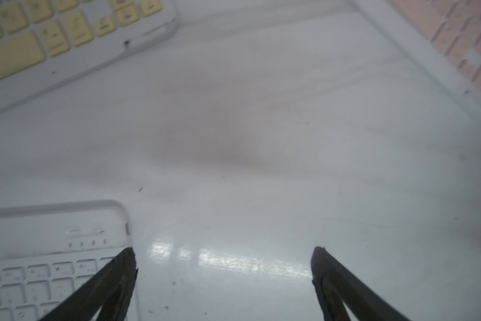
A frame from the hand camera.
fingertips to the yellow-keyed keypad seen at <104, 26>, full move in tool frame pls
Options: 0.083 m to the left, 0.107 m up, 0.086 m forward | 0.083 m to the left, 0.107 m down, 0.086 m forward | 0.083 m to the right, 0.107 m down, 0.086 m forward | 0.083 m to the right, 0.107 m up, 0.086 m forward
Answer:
0.083 m to the left, 0.107 m up, 0.086 m forward
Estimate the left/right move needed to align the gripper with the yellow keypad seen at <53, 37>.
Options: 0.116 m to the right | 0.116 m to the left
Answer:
0.116 m to the left
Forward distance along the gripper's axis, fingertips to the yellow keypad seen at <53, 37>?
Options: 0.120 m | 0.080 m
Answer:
0.080 m
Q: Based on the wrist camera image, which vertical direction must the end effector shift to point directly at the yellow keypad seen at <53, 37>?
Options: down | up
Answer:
up
